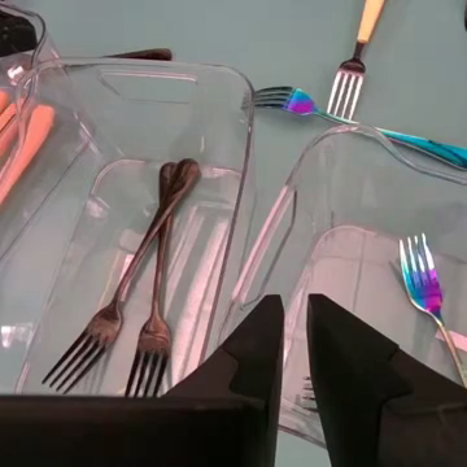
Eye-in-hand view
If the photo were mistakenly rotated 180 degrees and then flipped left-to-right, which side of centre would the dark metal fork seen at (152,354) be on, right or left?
Left.
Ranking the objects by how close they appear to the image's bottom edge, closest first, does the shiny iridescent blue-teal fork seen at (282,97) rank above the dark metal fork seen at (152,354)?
No.
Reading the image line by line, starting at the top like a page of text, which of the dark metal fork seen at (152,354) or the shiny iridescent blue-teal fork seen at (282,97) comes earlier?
The shiny iridescent blue-teal fork.
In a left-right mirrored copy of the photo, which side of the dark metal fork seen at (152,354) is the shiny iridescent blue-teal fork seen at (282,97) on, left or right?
Left.
